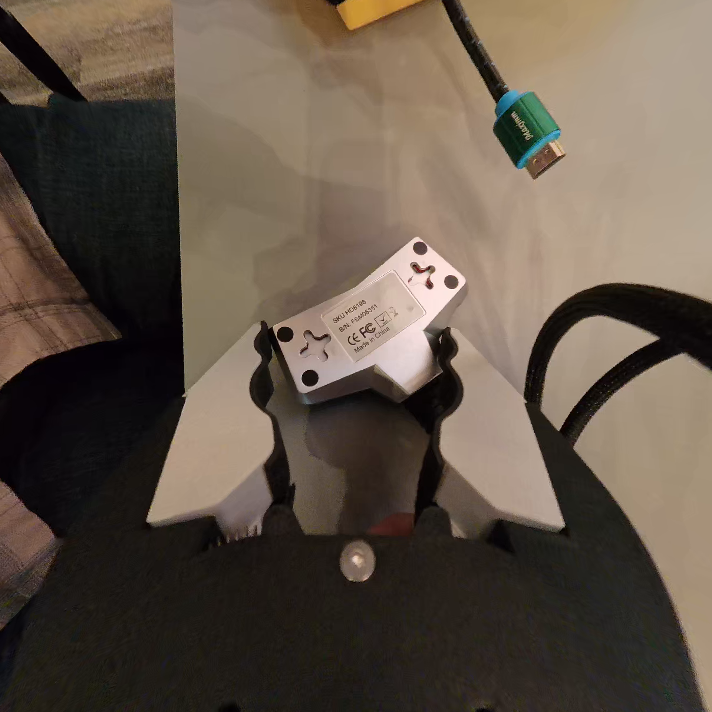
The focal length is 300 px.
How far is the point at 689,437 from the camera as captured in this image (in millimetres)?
144

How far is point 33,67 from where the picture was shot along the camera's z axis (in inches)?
16.02

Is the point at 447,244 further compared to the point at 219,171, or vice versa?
the point at 219,171

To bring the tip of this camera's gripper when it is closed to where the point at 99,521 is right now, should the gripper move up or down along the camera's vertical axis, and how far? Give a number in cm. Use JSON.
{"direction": "down", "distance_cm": 4.7}

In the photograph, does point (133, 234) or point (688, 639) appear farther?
point (133, 234)

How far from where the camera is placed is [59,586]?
49 mm

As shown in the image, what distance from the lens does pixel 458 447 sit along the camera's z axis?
0.075m

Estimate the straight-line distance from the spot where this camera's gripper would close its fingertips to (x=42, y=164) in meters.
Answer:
0.255

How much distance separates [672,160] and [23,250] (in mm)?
400

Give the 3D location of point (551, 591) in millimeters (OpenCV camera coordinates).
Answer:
(31, 37, 47)

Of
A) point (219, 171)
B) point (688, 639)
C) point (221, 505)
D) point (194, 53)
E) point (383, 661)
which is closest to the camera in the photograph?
point (383, 661)

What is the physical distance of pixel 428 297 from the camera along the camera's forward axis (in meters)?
0.144

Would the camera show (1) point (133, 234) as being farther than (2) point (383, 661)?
Yes

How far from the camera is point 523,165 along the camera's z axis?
14.0 centimetres

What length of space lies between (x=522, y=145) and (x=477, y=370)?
108mm

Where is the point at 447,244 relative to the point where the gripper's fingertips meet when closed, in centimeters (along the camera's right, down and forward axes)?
(5.3, -5.0, 2.0)

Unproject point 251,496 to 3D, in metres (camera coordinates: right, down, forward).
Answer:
(-0.023, 0.031, 0.066)

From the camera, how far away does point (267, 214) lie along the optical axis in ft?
0.609

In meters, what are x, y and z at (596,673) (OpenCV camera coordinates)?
(0.031, 0.041, 0.039)

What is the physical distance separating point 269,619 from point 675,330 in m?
0.090

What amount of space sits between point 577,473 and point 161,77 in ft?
5.584

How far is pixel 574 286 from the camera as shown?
0.534ft

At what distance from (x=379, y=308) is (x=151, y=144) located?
0.234 m

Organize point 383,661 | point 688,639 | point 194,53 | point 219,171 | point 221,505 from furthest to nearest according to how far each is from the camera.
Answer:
point 194,53
point 219,171
point 688,639
point 221,505
point 383,661

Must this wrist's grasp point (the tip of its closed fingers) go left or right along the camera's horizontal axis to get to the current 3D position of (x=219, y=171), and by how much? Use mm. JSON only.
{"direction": "left", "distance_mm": 89}

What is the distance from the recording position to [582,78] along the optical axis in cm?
18.8
